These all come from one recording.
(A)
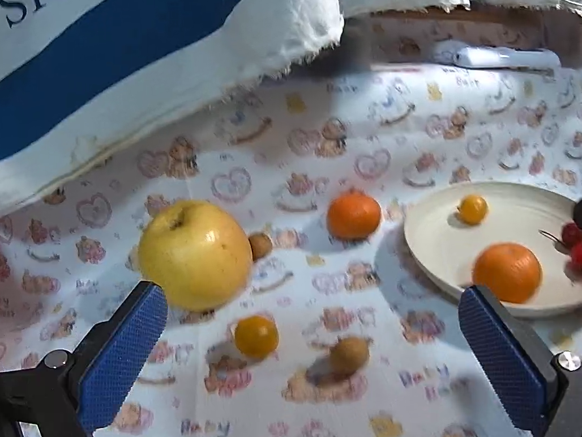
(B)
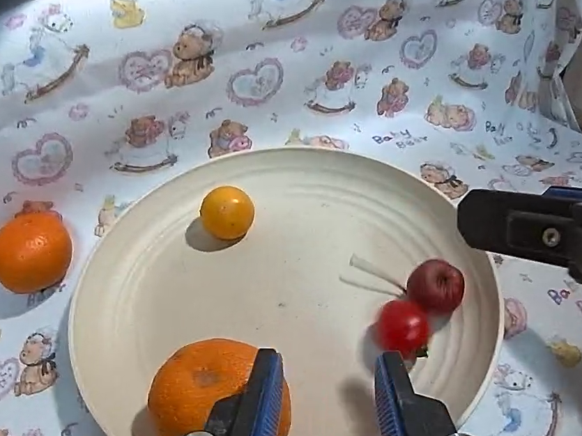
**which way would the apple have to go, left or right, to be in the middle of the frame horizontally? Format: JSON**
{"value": "left"}

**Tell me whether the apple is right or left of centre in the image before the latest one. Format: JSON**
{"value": "left"}

